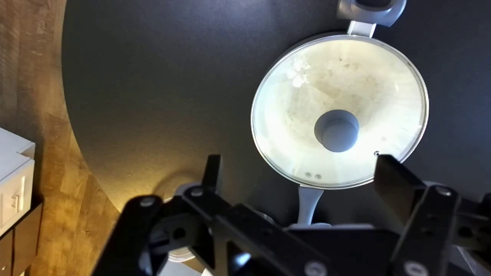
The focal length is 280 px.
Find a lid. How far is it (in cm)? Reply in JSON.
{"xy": [369, 104], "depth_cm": 49.7}
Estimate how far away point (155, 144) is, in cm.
60.9
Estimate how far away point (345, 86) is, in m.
0.486
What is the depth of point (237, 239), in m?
0.085
